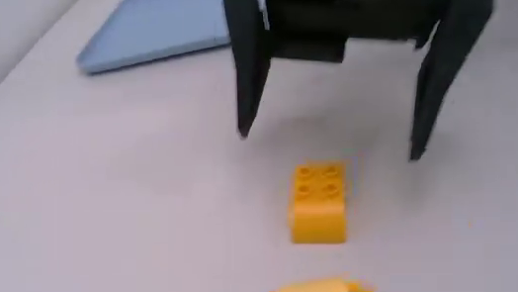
The yellow plastic block @ <317, 200> has a width of 1.3 inches.
The camera sees the yellow plastic block @ <317, 200> at a depth of 9.1 inches.
The span of the yellow plastic block @ <317, 200> along its longest direction is 2.0 inches.
